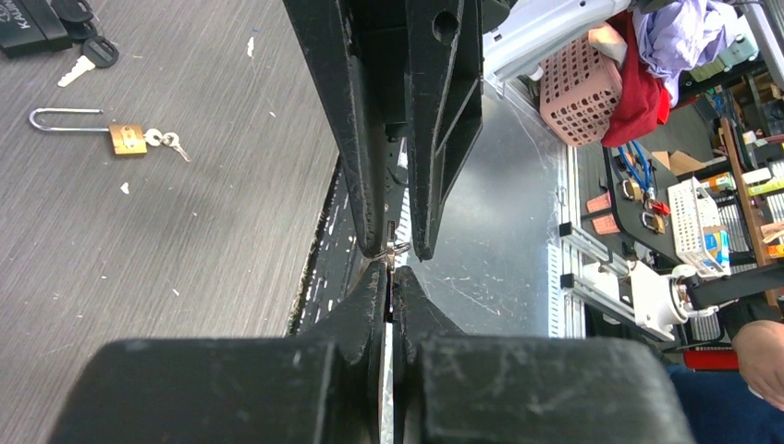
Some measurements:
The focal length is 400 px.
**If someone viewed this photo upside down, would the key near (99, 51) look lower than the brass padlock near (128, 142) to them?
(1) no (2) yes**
2

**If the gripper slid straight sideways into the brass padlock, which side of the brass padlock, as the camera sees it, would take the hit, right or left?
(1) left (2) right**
2

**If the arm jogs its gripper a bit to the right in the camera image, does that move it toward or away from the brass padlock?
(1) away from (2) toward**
1

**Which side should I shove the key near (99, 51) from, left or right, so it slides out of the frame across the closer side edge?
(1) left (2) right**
2

